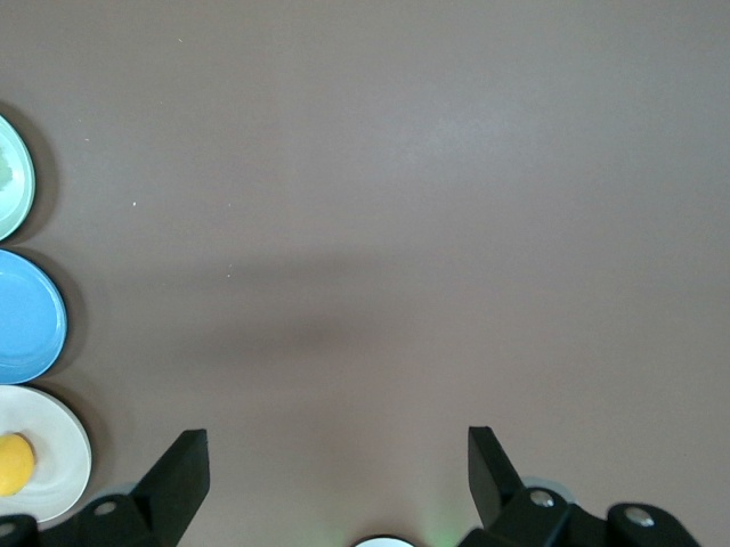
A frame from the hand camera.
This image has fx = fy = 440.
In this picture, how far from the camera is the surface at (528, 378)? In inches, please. Approximately 24.5 in.
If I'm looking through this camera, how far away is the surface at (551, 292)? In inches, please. Approximately 23.6 in.
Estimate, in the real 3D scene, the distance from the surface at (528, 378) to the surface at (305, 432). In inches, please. Approximately 13.1 in.
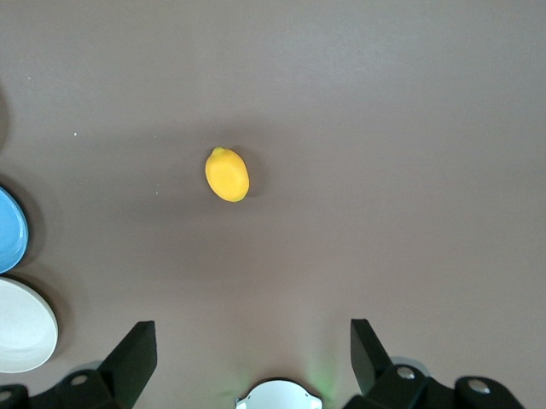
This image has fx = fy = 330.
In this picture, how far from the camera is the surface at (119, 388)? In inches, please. Approximately 4.5 in.
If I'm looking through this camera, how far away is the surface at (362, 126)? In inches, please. Approximately 20.7 in.
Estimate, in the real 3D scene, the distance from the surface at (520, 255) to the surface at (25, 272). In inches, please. Approximately 36.5 in.
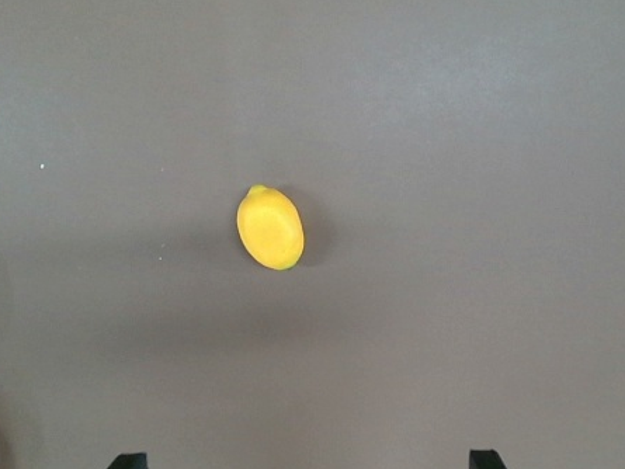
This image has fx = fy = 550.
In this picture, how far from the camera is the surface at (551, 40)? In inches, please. Approximately 21.2 in.
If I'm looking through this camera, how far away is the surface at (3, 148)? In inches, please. Approximately 23.8 in.
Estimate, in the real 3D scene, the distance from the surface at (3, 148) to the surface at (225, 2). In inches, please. Approximately 11.2 in.
